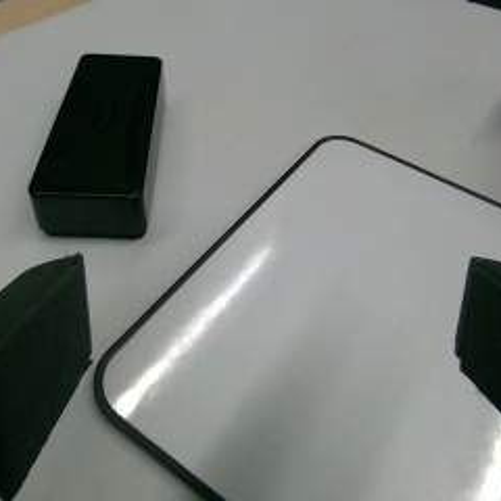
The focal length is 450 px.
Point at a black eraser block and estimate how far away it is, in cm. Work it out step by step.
Position in the image: (94, 172)
Edges: (49, 141), (155, 151)
Span in pixels = sqrt((155 - 49)^2 + (151 - 141)^2) = 106 px
Actual span: about 5.0 cm
Depth = focal length * actual span / span in pixels = 450 * 5.0 / 106 = 21.2 cm
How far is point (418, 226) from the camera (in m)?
0.228
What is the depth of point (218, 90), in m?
0.303
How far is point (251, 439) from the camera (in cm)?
15.5
